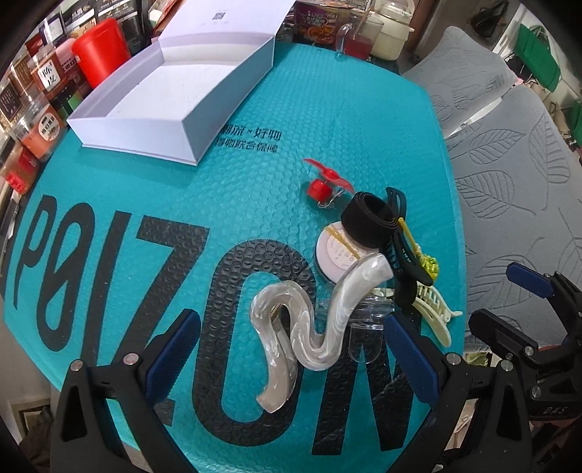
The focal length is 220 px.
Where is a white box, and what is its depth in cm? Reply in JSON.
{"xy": [164, 106], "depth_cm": 21.9}
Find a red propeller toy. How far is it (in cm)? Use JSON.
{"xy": [320, 191], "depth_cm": 17.9}
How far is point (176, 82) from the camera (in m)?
0.24
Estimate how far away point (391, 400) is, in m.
0.14
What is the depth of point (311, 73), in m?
0.26
